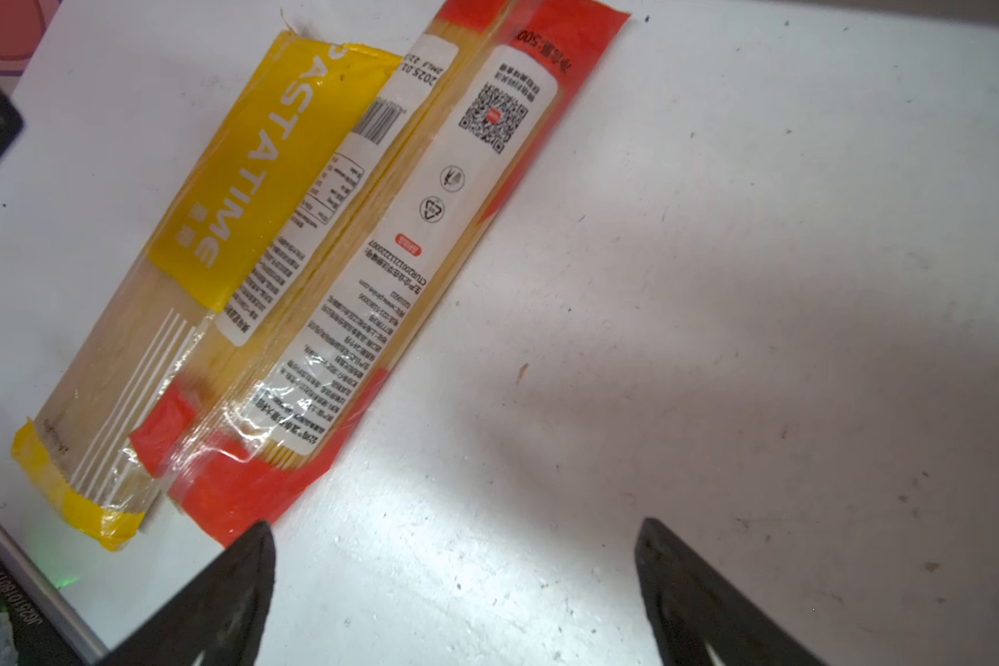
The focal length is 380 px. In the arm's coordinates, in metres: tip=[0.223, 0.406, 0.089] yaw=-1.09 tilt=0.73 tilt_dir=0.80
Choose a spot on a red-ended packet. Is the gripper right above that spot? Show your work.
Red-ended packet: at (397, 235)
Where the gripper would land: (492, 484)
Offset right in the picture ≈ -0.034 m
Offset up in the picture ≈ 0.099 m
Picture right, in the arm's axes = (cos(yaw), sin(yaw)) = (cos(-1.09), sin(-1.09)) = (0.462, -0.887)
Picture up, in the arm's axes = (-sin(yaw), cos(yaw)) = (0.887, 0.462)
Move = offset right × picture right + offset up × picture up = -0.034 × (0.462, -0.887) + 0.099 × (0.887, 0.462) = (0.072, 0.076) m
New position = tip + move = (0.223, 0.406) + (0.072, 0.076) = (0.295, 0.482) m
Distance to move = √(0.072² + 0.076²) = 0.105 m
Lined up (within 0.02 m)? 0.105 ≥ 0.02, so no
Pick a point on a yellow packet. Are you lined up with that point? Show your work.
Yellow packet: at (255, 158)
Where the gripper would land: (492, 484)
Offset right in the picture ≈ -0.110 m
Offset up in the picture ≈ 0.145 m
Picture right, in the arm's axes = (cos(yaw), sin(yaw)) = (cos(-1.09), sin(-1.09)) = (0.462, -0.887)
Picture up, in the arm's axes = (-sin(yaw), cos(yaw)) = (0.887, 0.462)
Move = offset right × picture right + offset up × picture up = -0.110 × (0.462, -0.887) + 0.145 × (0.887, 0.462) = (0.078, 0.165) m
New position = tip + move = (0.223, 0.406) + (0.078, 0.165) = (0.301, 0.571) m
Distance to move = √(0.078² + 0.165²) = 0.183 m
Lined up (within 0.02 m)? 0.183 ≥ 0.02, so no
